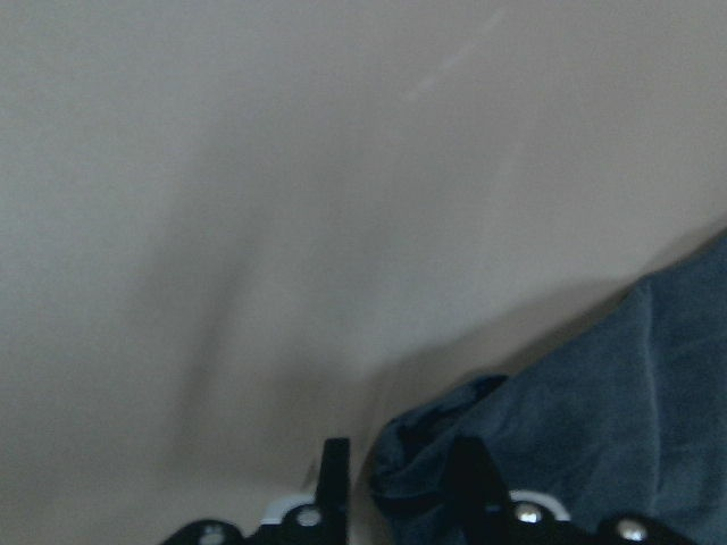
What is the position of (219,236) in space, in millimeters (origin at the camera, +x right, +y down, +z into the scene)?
(-42, -10, 149)

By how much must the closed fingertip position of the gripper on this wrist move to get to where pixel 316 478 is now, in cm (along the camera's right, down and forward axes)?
(-2.8, 0.8, 0.7)

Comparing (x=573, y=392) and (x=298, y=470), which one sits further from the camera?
(x=573, y=392)

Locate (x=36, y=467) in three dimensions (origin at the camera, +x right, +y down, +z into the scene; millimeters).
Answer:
(-84, 50, 132)

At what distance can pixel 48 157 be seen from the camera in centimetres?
13.0

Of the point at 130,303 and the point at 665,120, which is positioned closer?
the point at 130,303

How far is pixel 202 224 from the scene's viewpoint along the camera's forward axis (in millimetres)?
146

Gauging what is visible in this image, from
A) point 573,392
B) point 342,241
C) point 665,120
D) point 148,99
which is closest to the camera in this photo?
point 148,99

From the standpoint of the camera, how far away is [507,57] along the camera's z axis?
184 millimetres

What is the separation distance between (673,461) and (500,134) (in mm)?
137

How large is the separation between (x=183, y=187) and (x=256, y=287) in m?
0.034

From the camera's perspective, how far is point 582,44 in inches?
7.71

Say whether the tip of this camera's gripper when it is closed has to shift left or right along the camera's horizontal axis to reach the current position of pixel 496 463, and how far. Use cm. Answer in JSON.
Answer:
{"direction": "right", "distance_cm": 3.1}

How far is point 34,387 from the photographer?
0.131m

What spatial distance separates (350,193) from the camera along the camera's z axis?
165mm

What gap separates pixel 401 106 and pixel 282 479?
124 millimetres

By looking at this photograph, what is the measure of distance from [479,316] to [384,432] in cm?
5.3

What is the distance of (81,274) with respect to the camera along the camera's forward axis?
13.4cm

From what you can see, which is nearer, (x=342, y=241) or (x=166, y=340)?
(x=166, y=340)

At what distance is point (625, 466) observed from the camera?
179 mm

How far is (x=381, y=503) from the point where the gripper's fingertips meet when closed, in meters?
0.016

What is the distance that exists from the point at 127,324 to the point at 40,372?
2.3 cm

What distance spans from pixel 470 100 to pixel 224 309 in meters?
0.107

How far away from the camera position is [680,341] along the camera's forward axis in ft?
0.696

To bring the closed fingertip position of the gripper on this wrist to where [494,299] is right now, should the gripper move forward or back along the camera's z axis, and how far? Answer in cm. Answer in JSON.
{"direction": "forward", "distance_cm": 3.1}

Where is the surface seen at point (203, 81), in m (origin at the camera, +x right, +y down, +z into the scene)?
(-0.045, -0.053, 0.145)

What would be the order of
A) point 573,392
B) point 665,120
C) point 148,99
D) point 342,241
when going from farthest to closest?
point 665,120
point 573,392
point 342,241
point 148,99
